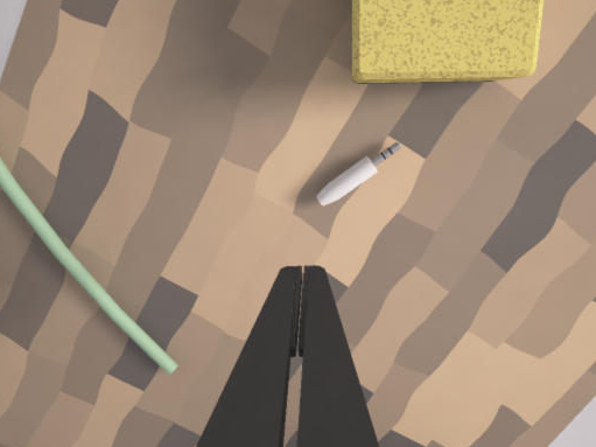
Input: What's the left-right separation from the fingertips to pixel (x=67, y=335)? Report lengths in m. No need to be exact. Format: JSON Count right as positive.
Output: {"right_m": -0.13}
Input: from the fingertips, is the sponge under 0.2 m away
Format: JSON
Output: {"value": true}
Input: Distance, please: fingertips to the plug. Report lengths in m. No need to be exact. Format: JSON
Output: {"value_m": 0.06}
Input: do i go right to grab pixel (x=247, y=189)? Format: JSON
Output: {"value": false}
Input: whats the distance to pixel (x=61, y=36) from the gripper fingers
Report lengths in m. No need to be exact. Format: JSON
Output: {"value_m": 0.14}
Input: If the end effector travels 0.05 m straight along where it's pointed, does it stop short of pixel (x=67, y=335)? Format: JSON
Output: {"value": false}
